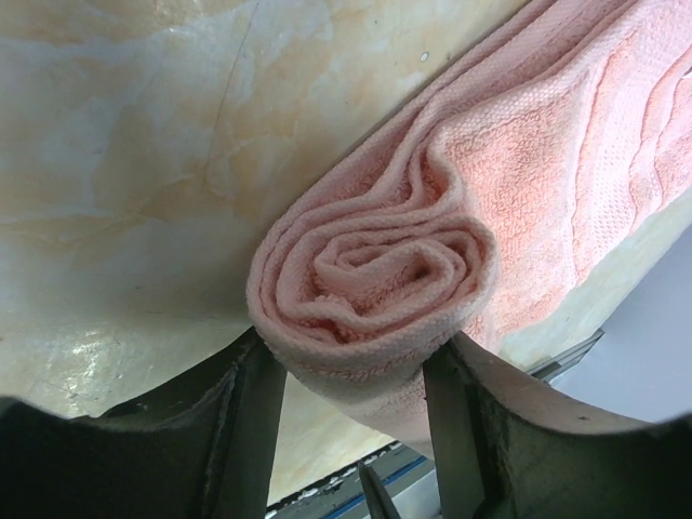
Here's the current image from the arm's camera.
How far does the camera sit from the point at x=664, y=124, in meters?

0.208 meters or so.

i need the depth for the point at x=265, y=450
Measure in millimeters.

It's 113 millimeters away.

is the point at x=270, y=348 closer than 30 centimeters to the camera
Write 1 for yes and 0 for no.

1

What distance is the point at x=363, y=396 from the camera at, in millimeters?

127 millimeters from the camera.

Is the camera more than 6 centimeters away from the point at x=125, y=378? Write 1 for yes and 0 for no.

1

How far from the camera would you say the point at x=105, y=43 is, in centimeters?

Looks like 7.3 centimeters.

